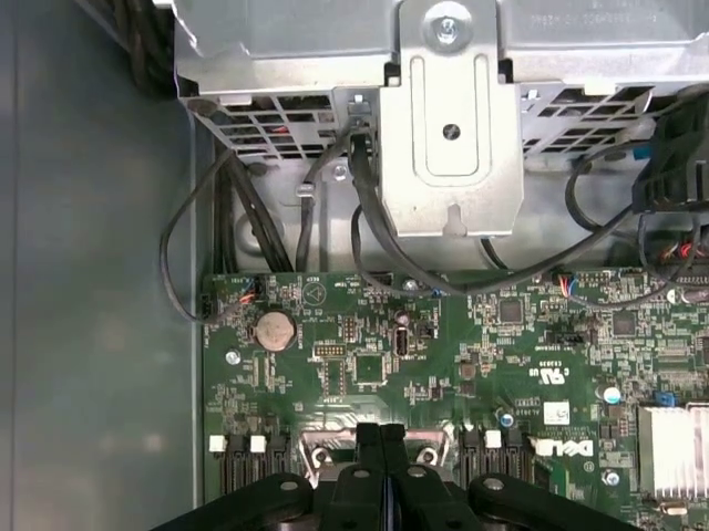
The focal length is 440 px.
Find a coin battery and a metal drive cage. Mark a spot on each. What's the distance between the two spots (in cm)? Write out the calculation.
Coin battery: at (275, 329), depth ≈ 22.7 cm
Metal drive cage: at (454, 99), depth ≈ 15.0 cm
Difference across the image ≈ 11.6 cm
Depth difference = 22.7 − 15.0 = 7.7 cm
Straight-line distance = √(difference across the image² + depth difference²) = √(11.6² + 7.7²) = 13.9 cm
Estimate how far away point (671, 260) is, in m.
0.221
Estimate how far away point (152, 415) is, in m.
0.185
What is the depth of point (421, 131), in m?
0.151
